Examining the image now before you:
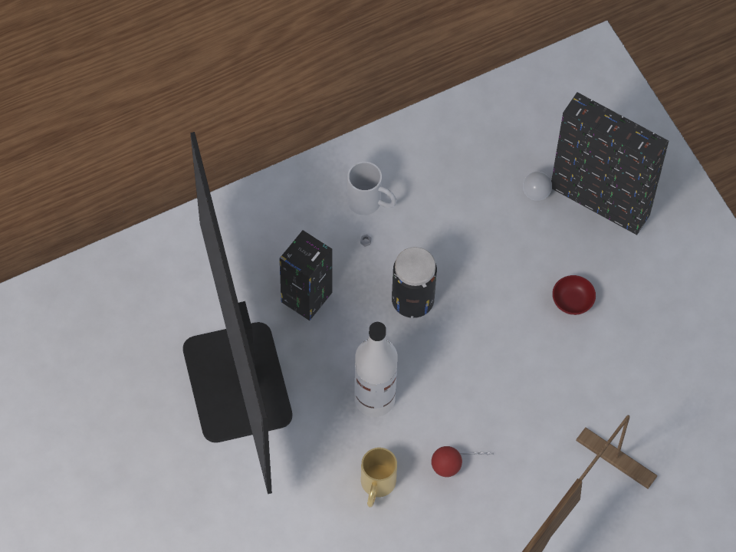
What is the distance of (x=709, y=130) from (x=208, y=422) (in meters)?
1.578

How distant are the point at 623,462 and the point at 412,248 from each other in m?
0.553

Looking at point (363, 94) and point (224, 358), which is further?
point (363, 94)

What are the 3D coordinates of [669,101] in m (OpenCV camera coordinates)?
(0.686, -0.397, 5.463)

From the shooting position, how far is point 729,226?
464.3 centimetres

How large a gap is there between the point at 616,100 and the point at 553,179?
0.247 m

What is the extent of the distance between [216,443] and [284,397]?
0.153 meters

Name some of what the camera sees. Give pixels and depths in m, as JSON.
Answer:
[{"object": "jar", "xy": [414, 282], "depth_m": 4.414}, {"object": "monitor", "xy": [231, 356], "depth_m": 4.495}]

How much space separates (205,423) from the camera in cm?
443.4

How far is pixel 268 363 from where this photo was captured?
448.9 cm

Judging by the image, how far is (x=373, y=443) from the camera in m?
4.431

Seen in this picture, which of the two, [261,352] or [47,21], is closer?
[261,352]

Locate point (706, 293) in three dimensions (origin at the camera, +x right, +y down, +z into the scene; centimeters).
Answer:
(64.5, 3.3, 457.8)

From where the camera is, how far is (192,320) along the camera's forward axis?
4538 millimetres

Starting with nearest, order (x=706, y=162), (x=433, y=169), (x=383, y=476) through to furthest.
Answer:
(x=383, y=476), (x=433, y=169), (x=706, y=162)

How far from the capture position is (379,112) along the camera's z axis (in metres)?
5.440

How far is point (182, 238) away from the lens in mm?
4616

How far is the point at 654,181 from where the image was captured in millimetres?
4481
